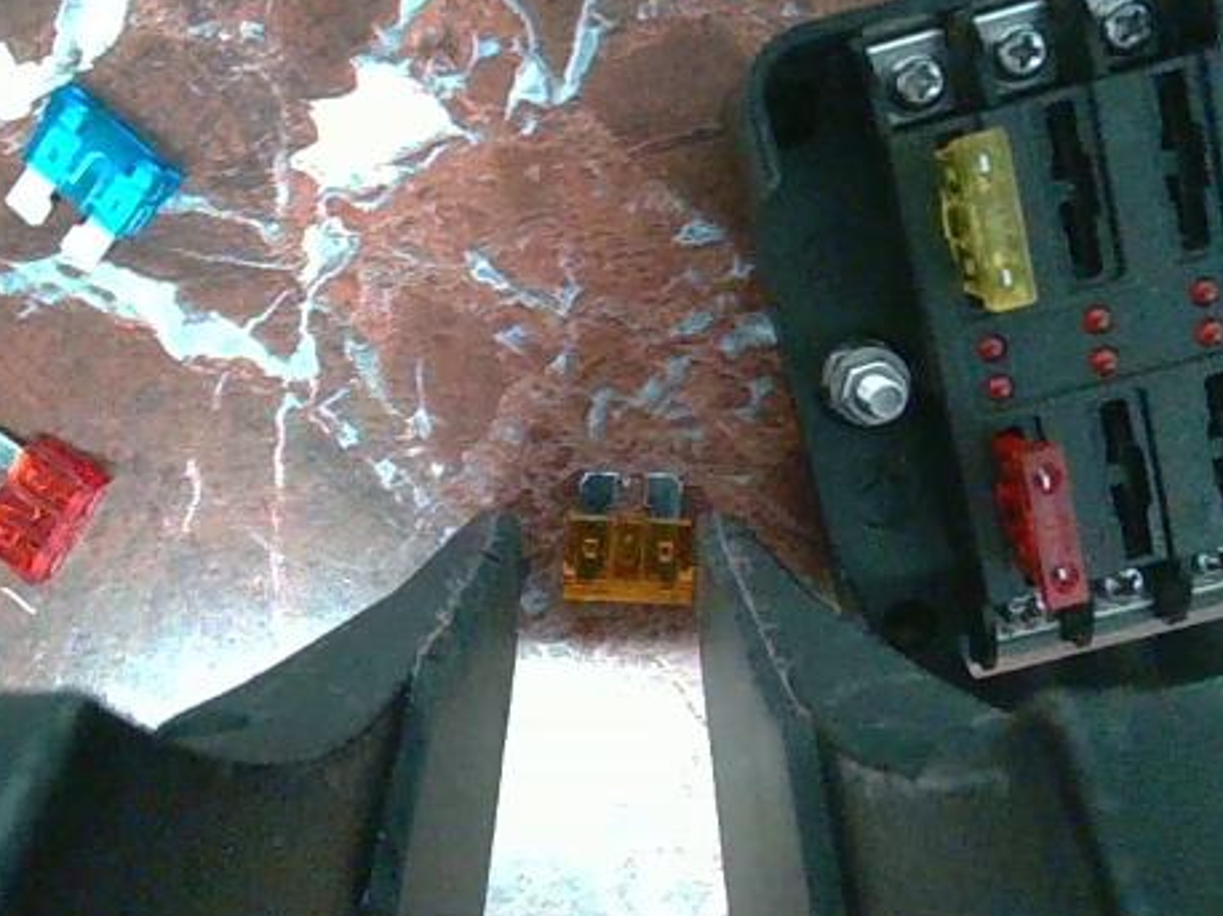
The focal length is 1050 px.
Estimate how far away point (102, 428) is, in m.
0.149
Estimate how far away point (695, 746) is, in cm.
15.8
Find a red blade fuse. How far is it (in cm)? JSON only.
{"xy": [28, 519], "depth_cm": 14.9}
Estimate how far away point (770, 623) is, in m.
0.099
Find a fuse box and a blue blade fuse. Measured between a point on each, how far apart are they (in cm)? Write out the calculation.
Fuse box: pixel (1120, 196), depth: about 11.5 cm
Blue blade fuse: pixel (86, 158), depth: about 13.9 cm
Difference in the image plane: about 12.7 cm
Depth difference = 13.9 - 11.5 = 2.4 cm
Total distance = sqrt(difference in the image plane^2 + depth difference^2) = sqrt(12.7^2 + 2.4^2) = 12.9 cm
